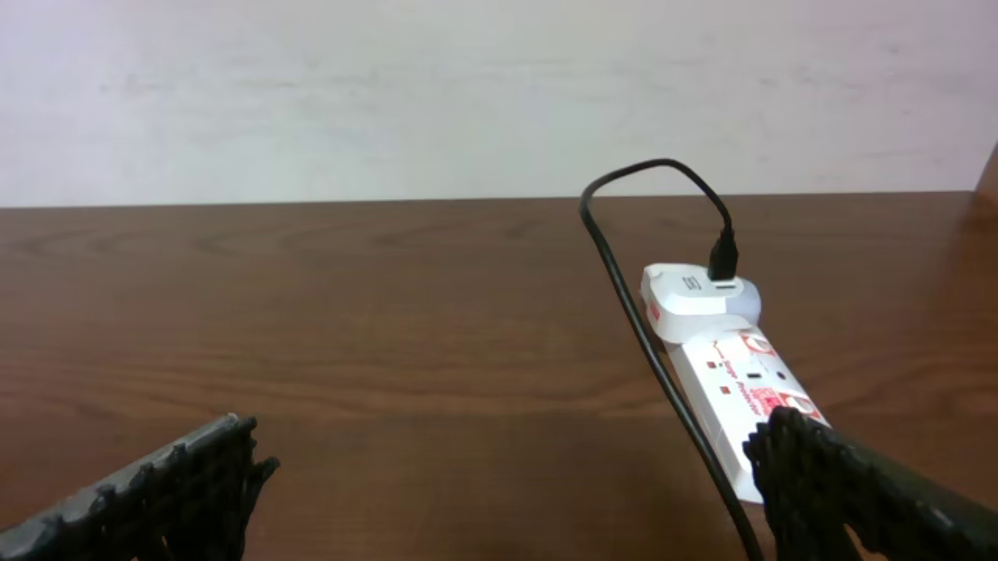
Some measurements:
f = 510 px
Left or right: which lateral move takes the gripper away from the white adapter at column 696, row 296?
Left.
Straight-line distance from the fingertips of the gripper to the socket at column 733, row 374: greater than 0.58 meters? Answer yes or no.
No.
